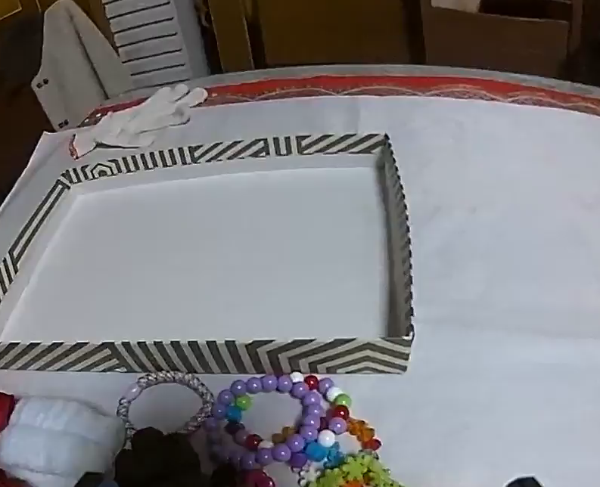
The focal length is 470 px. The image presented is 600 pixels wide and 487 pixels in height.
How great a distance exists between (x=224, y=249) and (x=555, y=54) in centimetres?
92.3

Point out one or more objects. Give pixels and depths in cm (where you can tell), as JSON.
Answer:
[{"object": "white glove", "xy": [145, 121], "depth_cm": 57.5}, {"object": "white fluffy scrunchie", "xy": [54, 446], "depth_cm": 21.5}, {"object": "lilac braided bracelet", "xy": [168, 393]}, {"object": "shallow striped tray", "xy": [191, 357], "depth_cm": 26.4}]

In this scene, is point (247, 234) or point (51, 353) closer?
point (51, 353)

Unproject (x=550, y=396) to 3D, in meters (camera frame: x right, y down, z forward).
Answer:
(0.153, 0.086, 0.240)

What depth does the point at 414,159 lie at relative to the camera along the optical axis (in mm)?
442

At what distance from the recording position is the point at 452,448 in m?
0.225

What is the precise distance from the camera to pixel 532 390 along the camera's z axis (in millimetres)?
245

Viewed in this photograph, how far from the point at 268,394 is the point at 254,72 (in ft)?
1.765

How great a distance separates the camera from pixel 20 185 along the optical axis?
1.784 feet

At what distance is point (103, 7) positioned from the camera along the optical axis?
103.5 centimetres

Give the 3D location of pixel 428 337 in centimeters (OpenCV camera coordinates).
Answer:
(8.2, 5.8, 28.3)

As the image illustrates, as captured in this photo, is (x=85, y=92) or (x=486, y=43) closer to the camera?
(x=486, y=43)

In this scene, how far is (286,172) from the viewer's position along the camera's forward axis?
43.5 centimetres

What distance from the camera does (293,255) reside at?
35.0 cm

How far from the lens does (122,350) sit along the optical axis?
0.266 meters

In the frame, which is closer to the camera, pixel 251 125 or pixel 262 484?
pixel 262 484

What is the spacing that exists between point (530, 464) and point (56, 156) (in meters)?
0.637

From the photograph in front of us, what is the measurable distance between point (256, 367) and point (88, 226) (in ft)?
0.838
